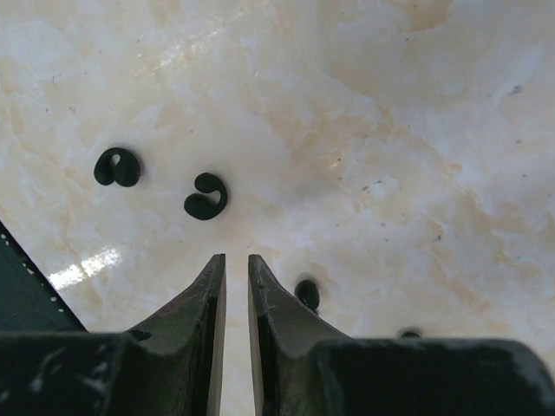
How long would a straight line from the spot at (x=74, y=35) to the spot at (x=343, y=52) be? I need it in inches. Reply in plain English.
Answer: That's roughly 5.5 inches.
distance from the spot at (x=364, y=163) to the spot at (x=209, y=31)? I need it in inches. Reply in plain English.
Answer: About 4.1 inches apart.
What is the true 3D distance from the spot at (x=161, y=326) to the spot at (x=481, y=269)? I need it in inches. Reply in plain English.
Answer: Straight line: 8.2 inches.
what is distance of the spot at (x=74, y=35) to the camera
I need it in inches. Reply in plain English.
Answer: 7.4 inches, roughly.
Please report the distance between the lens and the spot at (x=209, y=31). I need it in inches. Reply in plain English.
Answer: I'd say 7.3 inches.
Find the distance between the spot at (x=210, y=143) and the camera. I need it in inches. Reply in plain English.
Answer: Close to 8.1 inches.
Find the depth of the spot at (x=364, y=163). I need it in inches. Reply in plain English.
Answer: It's about 8.1 inches away.
